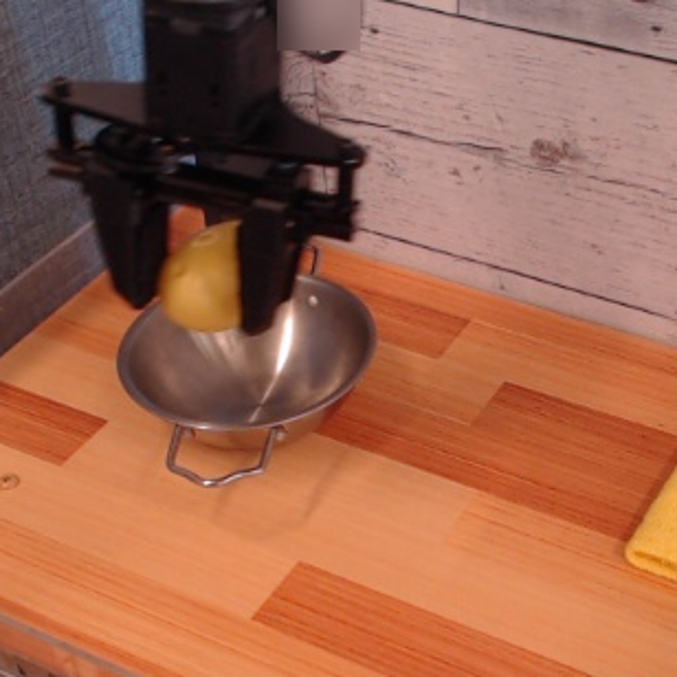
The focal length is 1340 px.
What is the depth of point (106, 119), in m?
0.407
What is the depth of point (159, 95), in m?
0.396
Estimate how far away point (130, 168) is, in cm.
42.0
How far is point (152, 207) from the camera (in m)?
0.440
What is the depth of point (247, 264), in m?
0.424
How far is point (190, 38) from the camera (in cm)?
38.3
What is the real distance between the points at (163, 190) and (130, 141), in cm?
1.8
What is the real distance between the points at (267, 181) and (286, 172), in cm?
1.2
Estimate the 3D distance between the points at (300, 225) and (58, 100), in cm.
8.2
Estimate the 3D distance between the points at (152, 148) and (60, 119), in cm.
2.9
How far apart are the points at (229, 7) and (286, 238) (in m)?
0.071
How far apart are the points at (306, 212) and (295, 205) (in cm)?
0.5
